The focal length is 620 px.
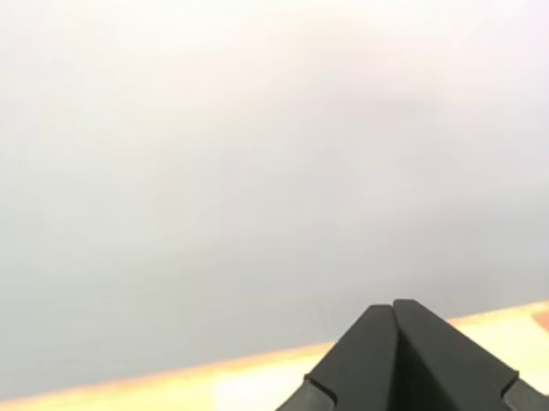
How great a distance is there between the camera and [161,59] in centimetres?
93.9

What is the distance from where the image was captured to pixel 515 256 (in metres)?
1.108

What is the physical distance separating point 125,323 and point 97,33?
1.523 feet

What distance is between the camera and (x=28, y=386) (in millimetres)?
1057

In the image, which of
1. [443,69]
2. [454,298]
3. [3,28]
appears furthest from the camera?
[454,298]

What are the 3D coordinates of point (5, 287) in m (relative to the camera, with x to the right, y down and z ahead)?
(-0.423, 0.130, 1.008)

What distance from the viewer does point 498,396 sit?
0.067m

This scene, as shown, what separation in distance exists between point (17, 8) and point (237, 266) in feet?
1.658

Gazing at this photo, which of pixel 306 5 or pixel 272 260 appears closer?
pixel 306 5

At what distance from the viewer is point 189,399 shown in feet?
1.488

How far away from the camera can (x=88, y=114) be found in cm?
95.0

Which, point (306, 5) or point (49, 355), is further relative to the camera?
point (49, 355)

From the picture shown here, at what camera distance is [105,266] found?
101.7 cm

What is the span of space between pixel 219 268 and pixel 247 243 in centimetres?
6.3

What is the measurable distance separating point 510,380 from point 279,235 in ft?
3.177

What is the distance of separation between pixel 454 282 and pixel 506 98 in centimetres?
34.4

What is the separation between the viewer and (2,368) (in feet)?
3.423

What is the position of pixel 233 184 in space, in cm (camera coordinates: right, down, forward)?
(-6.5, -3.3, 100.4)

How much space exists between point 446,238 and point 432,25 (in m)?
0.371

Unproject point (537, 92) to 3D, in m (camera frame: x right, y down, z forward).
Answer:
(0.453, -0.195, 1.022)

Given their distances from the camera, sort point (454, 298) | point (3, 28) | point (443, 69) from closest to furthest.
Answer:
point (3, 28)
point (443, 69)
point (454, 298)

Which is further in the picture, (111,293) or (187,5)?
(111,293)

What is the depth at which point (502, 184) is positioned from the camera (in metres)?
1.064
